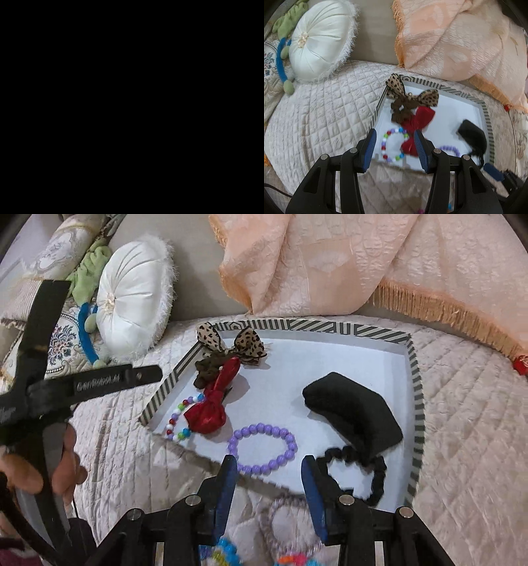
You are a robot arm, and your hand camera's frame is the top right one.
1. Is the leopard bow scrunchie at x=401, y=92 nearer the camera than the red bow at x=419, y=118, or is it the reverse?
red bow
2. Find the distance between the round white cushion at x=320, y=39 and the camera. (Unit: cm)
20.7
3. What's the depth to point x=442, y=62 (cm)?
30.1
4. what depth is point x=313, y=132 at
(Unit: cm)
20.1
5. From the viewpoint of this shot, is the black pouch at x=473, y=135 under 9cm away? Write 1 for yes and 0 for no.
0
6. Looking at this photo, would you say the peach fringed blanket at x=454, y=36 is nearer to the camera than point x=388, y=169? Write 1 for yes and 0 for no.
0
